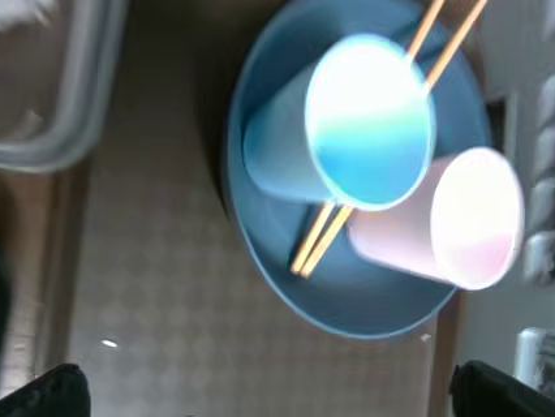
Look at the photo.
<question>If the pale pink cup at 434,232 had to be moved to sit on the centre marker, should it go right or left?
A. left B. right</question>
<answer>A</answer>
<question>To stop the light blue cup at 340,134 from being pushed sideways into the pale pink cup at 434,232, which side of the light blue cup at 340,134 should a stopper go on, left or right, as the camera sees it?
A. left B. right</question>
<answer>B</answer>
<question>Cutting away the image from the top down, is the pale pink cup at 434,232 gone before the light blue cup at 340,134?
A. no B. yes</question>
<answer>A</answer>
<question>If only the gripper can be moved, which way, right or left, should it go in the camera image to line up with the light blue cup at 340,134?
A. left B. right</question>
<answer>B</answer>
